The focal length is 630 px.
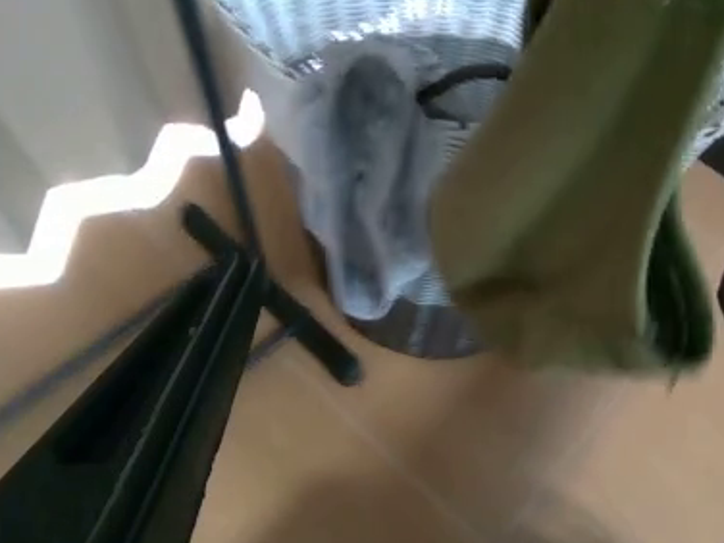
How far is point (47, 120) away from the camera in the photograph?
0.841 meters

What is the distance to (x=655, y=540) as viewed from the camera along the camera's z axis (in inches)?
30.40

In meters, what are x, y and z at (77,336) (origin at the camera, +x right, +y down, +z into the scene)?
(-0.383, 0.090, 0.909)

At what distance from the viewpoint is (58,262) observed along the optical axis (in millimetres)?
965

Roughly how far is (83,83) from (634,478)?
2.903 ft

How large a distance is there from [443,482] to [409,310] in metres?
0.229

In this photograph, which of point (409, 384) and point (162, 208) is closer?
point (409, 384)

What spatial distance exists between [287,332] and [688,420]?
59.3 centimetres

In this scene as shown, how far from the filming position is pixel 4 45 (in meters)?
0.754

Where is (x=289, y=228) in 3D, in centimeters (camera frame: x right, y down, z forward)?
(-10.7, -6.5, 98.6)

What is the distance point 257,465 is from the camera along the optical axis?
0.815 m

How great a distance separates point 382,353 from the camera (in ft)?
2.921

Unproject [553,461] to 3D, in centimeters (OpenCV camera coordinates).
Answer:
(26.1, 25.9, 82.1)

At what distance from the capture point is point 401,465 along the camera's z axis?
2.666 ft

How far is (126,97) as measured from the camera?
89.7 cm

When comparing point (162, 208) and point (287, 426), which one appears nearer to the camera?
point (287, 426)

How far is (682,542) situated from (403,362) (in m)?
0.447

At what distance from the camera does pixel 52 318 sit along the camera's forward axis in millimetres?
920

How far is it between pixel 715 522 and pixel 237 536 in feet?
2.060
